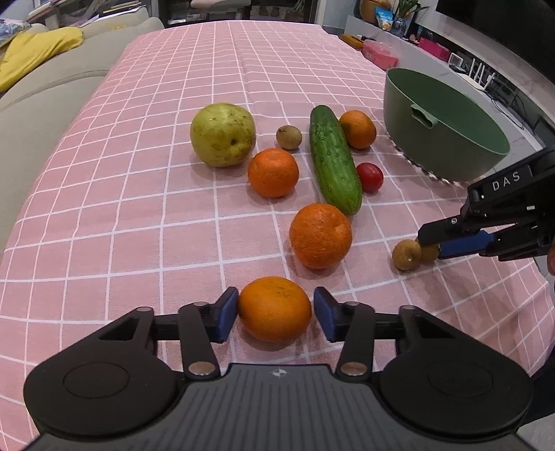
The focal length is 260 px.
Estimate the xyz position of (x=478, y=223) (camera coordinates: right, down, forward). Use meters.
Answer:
(0.133, -0.005, 0.135)

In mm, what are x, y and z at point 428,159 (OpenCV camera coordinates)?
(173, -83, 255)

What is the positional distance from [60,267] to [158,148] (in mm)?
167

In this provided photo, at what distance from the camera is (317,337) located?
0.546ft

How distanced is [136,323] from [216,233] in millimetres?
126

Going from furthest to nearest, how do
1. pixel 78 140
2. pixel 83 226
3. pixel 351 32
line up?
pixel 351 32 → pixel 78 140 → pixel 83 226

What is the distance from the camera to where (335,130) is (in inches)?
9.59

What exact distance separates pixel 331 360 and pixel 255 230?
0.384 ft

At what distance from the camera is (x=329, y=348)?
0.532ft

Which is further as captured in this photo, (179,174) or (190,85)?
(190,85)

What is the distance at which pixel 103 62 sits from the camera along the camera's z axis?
492 mm

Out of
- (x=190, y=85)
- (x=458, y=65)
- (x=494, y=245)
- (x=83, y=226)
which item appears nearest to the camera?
(x=494, y=245)

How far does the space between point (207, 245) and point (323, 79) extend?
380 millimetres

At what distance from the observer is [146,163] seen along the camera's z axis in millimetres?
247

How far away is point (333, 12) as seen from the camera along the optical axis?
2.08 meters

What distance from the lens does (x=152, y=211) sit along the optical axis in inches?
8.38

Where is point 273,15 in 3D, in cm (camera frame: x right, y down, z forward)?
(-6.6, -315.3, 280.8)

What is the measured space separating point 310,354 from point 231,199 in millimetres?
144

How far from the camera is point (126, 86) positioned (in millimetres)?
365

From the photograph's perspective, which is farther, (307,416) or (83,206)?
(83,206)

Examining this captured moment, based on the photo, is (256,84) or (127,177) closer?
(127,177)

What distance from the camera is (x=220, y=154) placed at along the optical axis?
8.53 inches

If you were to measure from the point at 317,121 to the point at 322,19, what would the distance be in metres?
3.01
